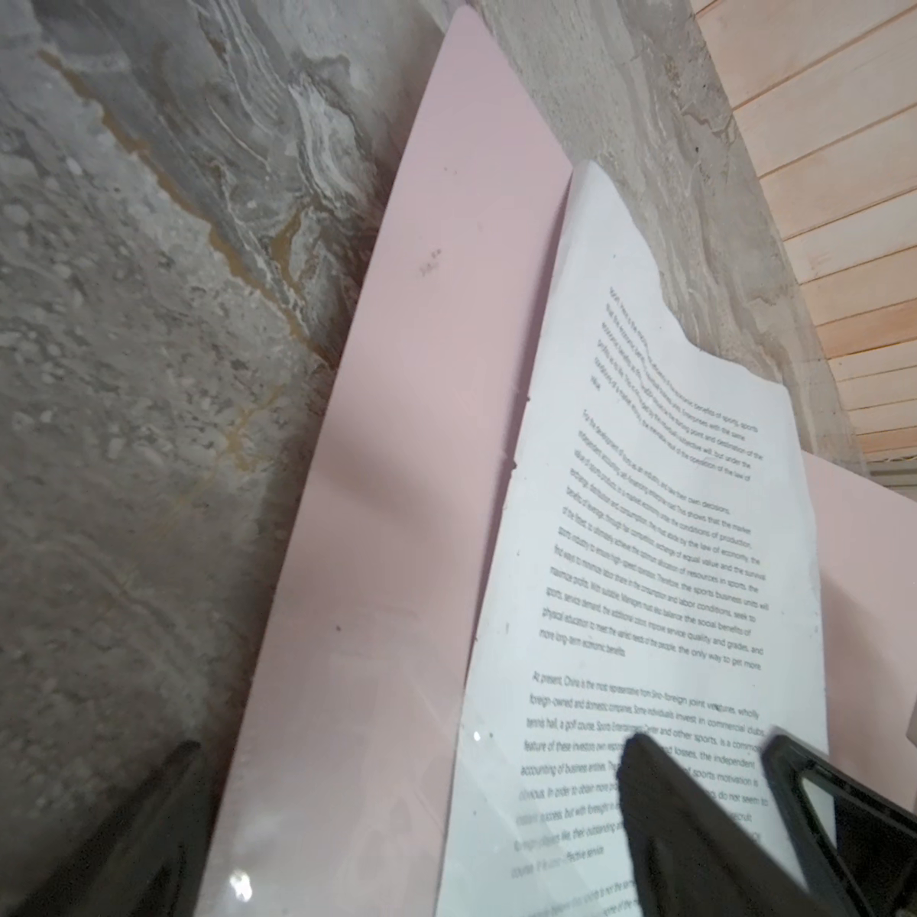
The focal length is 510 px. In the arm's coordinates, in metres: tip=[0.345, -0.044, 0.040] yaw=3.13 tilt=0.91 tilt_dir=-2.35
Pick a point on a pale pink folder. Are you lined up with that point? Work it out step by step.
Pale pink folder: pixel (333, 813)
Spot straight below the gripper: (333, 733)
Offset right in the picture: about 0.001 m
Offset up in the picture: about -0.016 m
Picture right, in the arm's axes = (cos(yaw), sin(yaw)) = (cos(3.13), sin(3.13)) = (-1.000, 0.012)
Picture up, in the arm's axes = (-sin(yaw), cos(yaw)) = (-0.012, -1.000)
Move = offset right * picture right + offset up * picture up = 0.001 * (-1.000, 0.012) + (-0.016) * (-0.012, -1.000) = (-0.001, 0.016) m
Goal = tip + move = (0.345, -0.044) + (-0.001, 0.016) = (0.344, -0.028) m
Length of the move = sqrt((-0.001)^2 + 0.016^2) = 0.016 m
Lined up (within 0.02 m)? 0.016 < 0.02, so yes
